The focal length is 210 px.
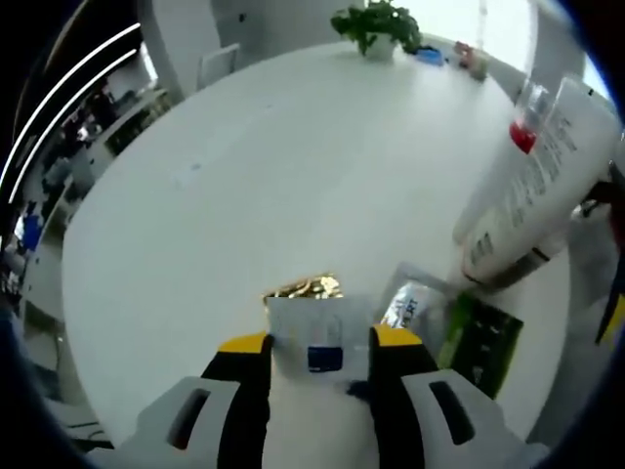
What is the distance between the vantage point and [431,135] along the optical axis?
0.885ft

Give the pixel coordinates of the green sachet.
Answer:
(483, 336)

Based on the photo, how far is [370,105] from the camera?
1.092 feet

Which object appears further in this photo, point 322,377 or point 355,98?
point 355,98

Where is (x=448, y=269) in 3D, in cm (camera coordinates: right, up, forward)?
(12.0, -3.2, 16.1)

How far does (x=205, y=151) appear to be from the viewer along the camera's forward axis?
306 millimetres

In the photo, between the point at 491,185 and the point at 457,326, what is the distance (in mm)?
208

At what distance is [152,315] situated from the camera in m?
0.163

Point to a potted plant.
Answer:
(377, 24)

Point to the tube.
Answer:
[531, 196]

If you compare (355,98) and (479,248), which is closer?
(479,248)

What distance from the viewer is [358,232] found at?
0.630 ft

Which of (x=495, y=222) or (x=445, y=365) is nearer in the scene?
(x=495, y=222)

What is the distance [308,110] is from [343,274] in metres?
0.309

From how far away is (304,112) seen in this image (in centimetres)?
33.1

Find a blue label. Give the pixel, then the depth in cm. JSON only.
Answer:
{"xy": [325, 360], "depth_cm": 10.8}

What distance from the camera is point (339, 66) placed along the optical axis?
1.721 feet

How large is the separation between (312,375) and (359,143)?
27.6 centimetres

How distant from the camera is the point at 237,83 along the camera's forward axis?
547 millimetres

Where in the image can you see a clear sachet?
[415, 303]

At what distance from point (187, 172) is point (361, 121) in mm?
295

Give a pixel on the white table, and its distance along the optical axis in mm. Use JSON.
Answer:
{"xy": [294, 147], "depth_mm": 273}

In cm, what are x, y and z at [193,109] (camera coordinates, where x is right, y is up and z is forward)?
(-37.9, 38.0, 47.0)
